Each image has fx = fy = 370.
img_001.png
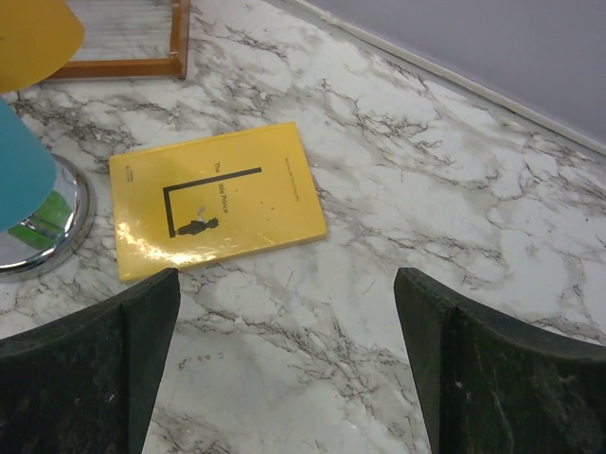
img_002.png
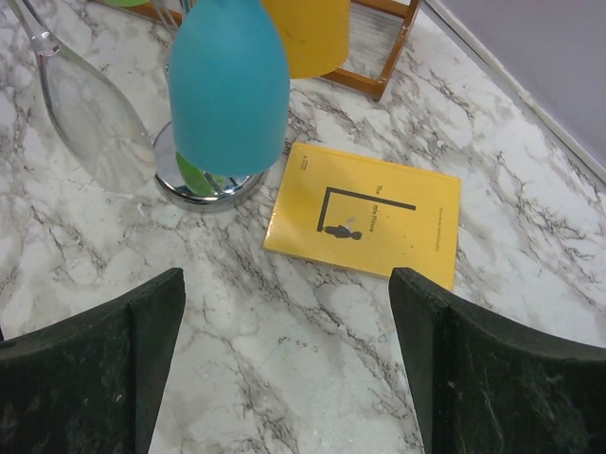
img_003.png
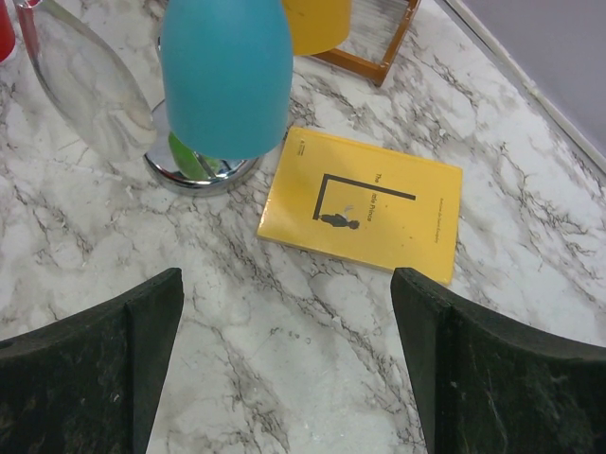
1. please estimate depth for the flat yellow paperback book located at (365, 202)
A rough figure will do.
424 millimeters
